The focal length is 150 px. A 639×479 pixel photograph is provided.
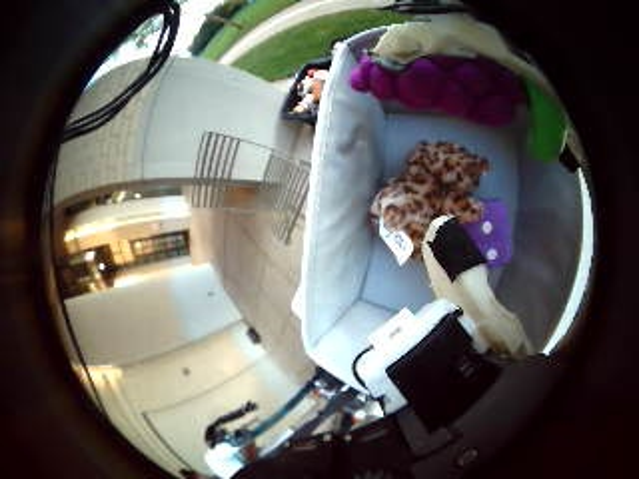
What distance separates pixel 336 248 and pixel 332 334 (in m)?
0.119

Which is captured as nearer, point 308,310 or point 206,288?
point 308,310

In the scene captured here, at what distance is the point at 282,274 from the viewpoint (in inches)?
64.95

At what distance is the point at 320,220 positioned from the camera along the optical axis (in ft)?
0.408

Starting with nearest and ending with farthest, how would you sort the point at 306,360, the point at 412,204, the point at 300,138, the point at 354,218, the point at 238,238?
the point at 412,204
the point at 354,218
the point at 300,138
the point at 306,360
the point at 238,238

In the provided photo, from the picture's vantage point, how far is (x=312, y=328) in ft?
0.499

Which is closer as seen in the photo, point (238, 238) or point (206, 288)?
point (238, 238)

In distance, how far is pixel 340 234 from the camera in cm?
15.0

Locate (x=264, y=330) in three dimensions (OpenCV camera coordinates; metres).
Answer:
(-0.910, 1.596, 2.219)

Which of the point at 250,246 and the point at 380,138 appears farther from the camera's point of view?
the point at 250,246

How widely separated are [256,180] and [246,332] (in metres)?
2.804

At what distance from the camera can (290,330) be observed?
5.746 feet

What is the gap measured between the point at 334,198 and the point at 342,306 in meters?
0.150

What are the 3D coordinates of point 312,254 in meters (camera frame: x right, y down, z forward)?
(-0.005, 0.016, 0.127)

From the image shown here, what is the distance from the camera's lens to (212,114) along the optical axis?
2.190 ft

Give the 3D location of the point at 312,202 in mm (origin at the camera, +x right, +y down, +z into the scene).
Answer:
(-5, -25, 115)

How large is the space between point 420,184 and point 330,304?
0.529 feet

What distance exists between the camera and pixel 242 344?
2.307 m

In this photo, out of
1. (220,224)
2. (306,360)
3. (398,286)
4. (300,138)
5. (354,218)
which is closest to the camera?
(354,218)

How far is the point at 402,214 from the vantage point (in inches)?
4.93

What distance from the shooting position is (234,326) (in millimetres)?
2542

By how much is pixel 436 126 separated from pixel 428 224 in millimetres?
160

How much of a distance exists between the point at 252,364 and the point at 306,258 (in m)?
3.229
